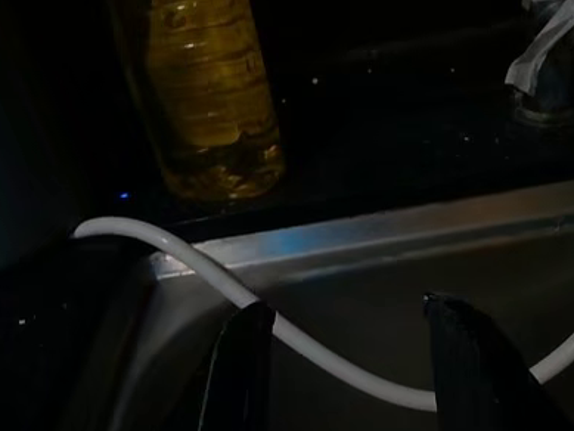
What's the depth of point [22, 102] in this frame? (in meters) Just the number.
0.32
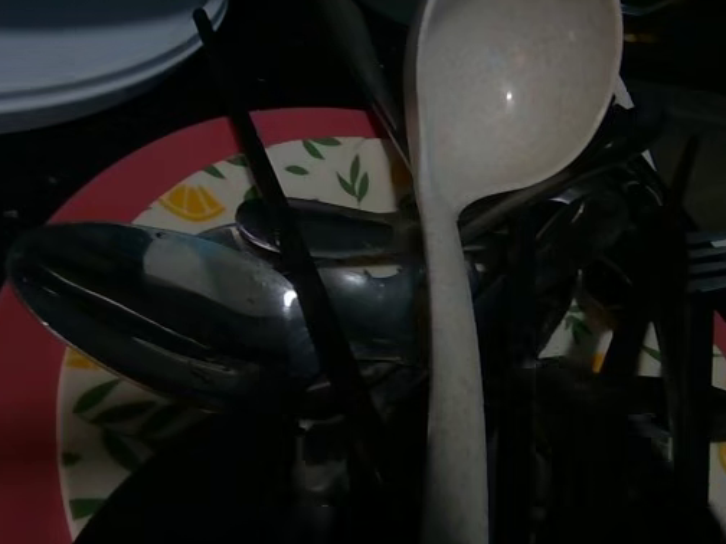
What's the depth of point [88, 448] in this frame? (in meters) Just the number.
0.12
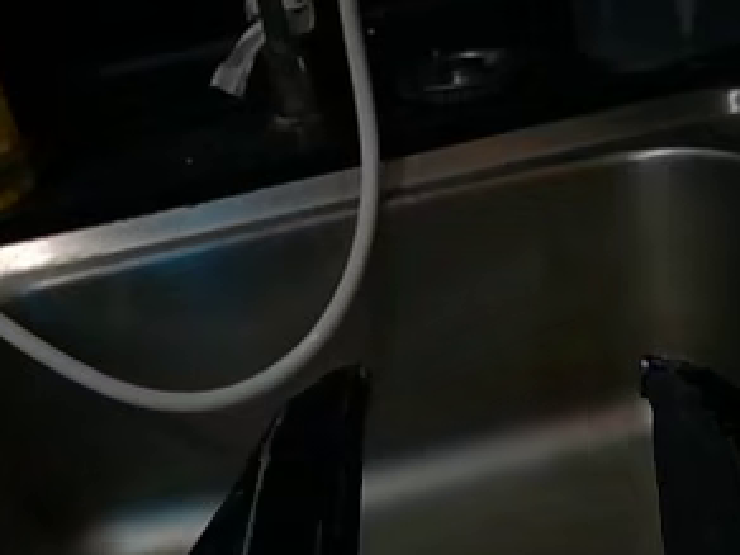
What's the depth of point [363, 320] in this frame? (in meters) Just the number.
0.59
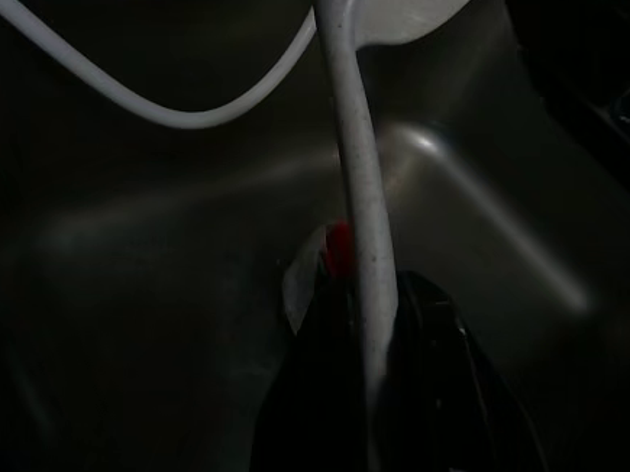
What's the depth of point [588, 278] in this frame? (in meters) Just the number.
0.51
